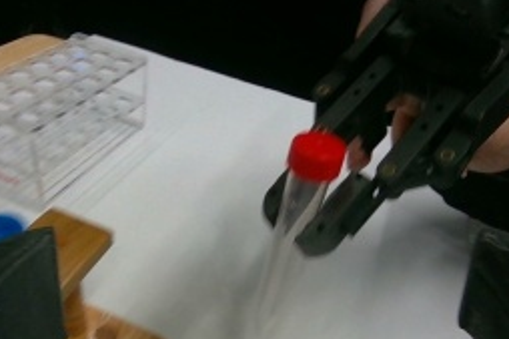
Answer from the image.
(1) Determine the physical width of the red cap at 315,155. Use cm. Leave out the unit.
Solution: 2
(2) Tell me how far into the scene the red cap at 315,155 sits, measured from the camera. Use cm. Leave out the unit.
Solution: 16
